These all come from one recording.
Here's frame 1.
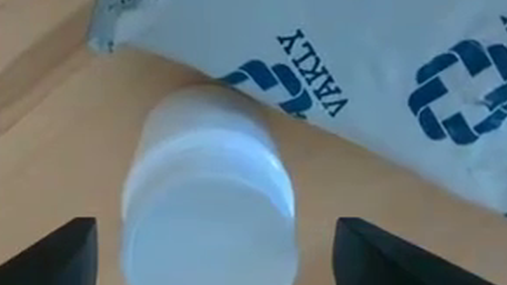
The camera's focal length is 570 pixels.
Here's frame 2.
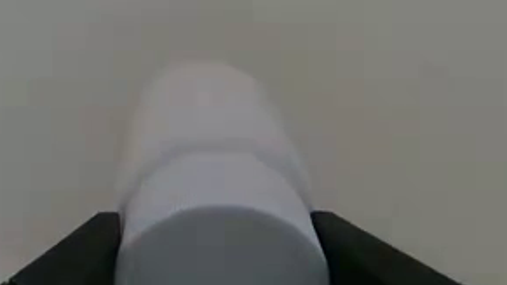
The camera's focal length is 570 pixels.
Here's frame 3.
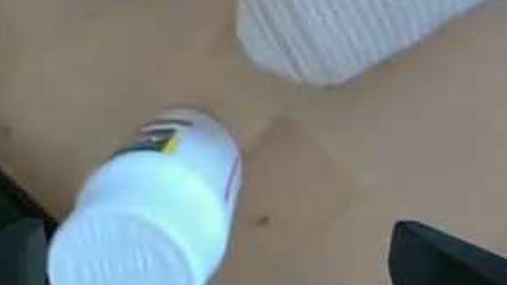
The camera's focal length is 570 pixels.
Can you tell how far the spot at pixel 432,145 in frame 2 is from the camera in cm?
18.2 cm
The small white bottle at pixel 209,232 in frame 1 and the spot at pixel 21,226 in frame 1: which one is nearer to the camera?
The small white bottle at pixel 209,232 in frame 1
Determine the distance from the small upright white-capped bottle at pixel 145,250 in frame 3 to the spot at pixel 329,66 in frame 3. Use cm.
7.9 cm
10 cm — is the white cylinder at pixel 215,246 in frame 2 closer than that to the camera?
Yes
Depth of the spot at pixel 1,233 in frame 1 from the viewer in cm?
17.5 cm
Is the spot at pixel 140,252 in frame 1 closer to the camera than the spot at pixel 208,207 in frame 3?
Yes
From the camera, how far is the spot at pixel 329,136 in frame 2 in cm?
17.4 cm
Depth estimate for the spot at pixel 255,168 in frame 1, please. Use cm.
11.5 cm
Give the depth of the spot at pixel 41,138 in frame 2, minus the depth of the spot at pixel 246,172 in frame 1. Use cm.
4.7 cm
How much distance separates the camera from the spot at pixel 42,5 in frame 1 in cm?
15.8 cm
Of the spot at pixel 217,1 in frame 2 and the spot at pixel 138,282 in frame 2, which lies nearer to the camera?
The spot at pixel 138,282 in frame 2
